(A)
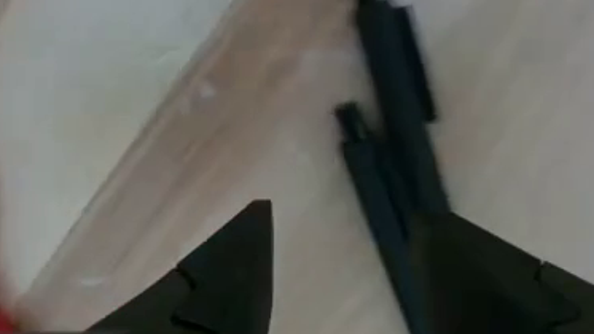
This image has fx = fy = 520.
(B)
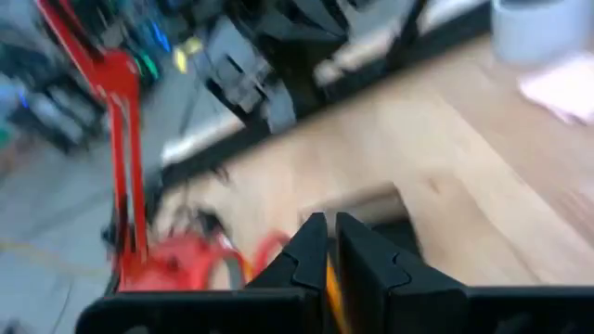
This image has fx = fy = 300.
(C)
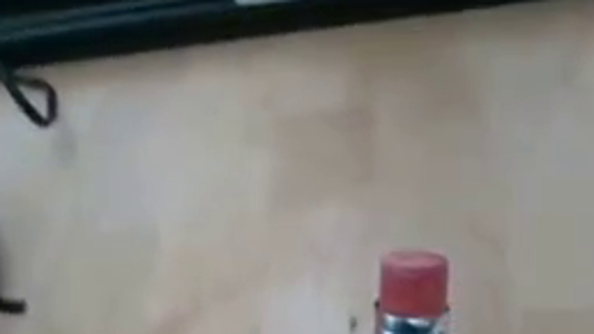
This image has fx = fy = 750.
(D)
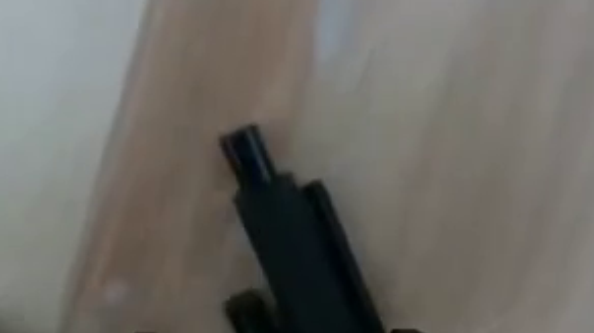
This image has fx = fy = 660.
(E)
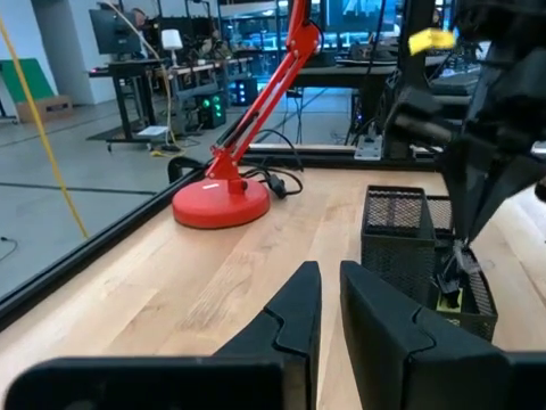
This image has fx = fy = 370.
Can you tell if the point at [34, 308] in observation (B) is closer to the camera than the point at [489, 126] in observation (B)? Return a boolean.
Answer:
False
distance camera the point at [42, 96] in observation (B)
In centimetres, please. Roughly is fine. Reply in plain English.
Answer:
Roughly 332 centimetres.
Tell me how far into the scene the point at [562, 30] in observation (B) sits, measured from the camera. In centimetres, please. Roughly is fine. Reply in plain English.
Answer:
The camera is 33 centimetres from the point at [562, 30] in observation (B).
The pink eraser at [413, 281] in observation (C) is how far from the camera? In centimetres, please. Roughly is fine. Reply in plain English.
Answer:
That's 8 centimetres.
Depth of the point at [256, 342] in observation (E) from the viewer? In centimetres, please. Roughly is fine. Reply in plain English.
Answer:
6 centimetres, roughly.
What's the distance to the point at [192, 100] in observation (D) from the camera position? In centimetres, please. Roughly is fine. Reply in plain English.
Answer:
Its depth is about 10 centimetres.
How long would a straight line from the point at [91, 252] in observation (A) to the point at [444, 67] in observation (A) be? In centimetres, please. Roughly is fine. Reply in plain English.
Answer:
11 centimetres or so.
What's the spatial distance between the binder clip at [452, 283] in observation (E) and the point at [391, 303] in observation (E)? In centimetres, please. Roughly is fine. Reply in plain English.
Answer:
About 29 centimetres.
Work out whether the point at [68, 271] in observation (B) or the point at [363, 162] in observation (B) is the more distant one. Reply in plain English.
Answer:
The point at [68, 271] in observation (B), by depth.
